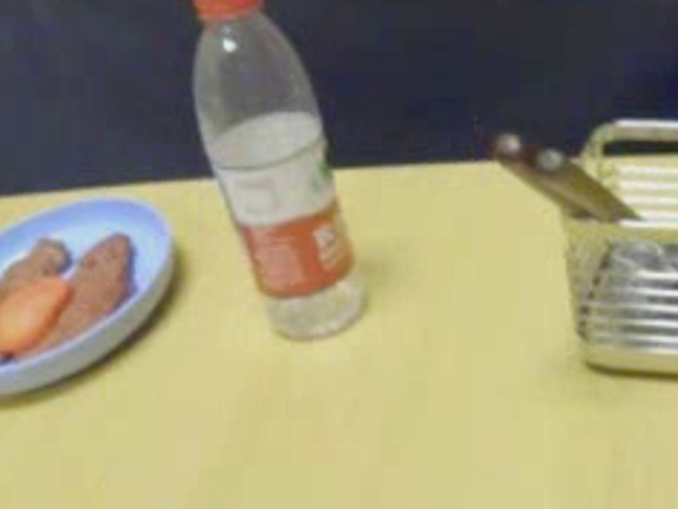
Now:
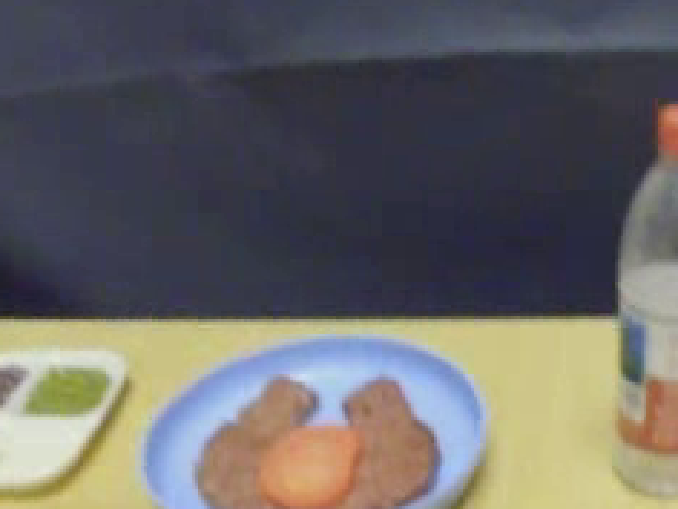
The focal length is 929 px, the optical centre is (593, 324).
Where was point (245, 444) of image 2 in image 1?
out of view
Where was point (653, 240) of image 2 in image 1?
[212, 98]
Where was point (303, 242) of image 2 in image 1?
[130, 119]
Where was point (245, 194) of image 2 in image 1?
[78, 81]
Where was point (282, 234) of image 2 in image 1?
[113, 113]
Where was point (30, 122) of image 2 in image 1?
out of view
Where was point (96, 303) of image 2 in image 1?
out of view
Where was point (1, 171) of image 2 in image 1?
out of view
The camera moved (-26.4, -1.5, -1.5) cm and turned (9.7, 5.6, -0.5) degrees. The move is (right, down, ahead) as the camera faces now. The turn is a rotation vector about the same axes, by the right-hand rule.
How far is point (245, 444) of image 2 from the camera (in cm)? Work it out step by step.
Same point in image 1: out of view, so can't triangulate
Depth by eye ≈ 51.5 cm
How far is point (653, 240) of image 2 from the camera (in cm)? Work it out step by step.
Same point in image 1: (212, 98)
Lens distortion: too large to triangulate
Depth by eye ≈ 44.0 cm
